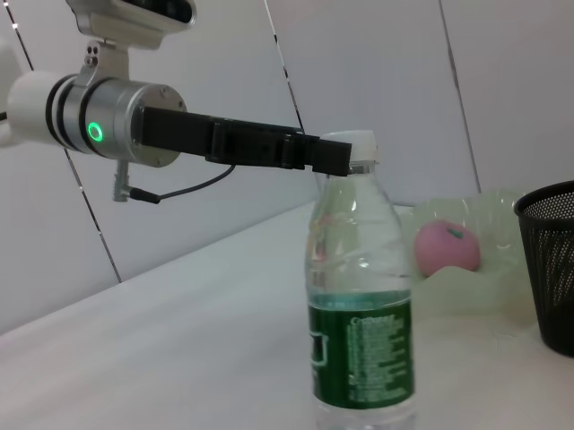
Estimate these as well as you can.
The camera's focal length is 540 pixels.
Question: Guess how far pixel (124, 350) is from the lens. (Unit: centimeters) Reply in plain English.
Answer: In camera coordinates, pixel (124, 350) has a depth of 62.0 centimeters.

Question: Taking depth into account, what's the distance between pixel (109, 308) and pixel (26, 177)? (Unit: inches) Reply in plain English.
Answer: A straight line from pixel (109, 308) to pixel (26, 177) would be 9.7 inches long.

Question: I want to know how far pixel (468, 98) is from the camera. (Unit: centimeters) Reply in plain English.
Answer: In this image, the depth of pixel (468, 98) is roughly 65.1 centimeters.

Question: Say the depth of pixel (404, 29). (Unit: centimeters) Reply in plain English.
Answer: Measured from the camera, pixel (404, 29) is 69.6 centimeters away.

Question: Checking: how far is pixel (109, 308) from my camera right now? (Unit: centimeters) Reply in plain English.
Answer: Relative to the camera, pixel (109, 308) sits at a depth of 78.4 centimeters.

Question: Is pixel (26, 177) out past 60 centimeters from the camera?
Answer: Yes

